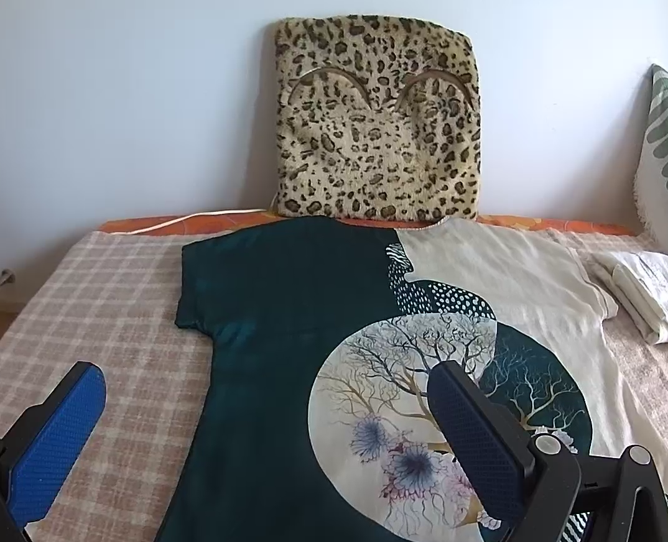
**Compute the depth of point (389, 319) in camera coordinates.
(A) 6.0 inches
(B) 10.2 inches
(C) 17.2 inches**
C

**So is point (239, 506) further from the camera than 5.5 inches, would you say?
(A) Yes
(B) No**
A

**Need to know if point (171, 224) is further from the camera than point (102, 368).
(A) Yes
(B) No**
A

